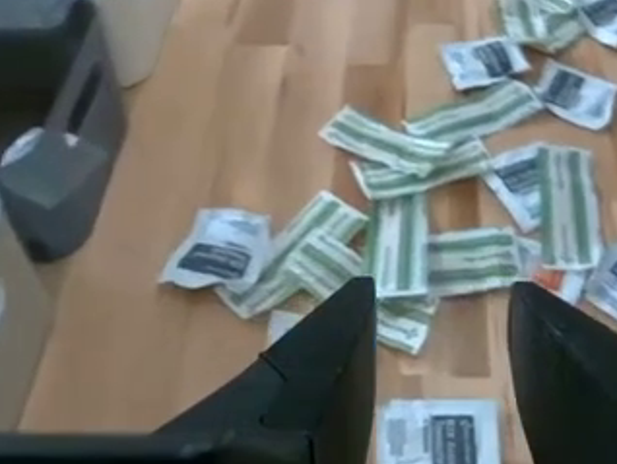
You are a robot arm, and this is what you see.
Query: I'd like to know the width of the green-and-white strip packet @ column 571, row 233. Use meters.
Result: around 0.033 m
